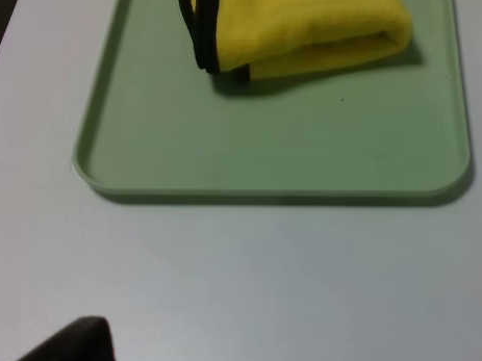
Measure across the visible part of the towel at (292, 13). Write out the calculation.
Physical span ≈ 16.8 cm
Opposite edges: (182, 13), (407, 13)
Span in the image = 407 − 182 = 225 px
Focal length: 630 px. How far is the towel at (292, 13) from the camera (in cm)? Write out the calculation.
Distance from the camera = focal length × physical span / span in the image = 630 × 16.8 / 225 = 47.0 cm
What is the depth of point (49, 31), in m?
0.51
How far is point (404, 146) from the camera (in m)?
0.45
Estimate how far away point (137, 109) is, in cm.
46.8
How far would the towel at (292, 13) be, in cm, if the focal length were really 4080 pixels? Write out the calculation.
Distance from the camera = focal length × physical span / span in the image = 4080 × 16.8 / 225 = 304.6 cm
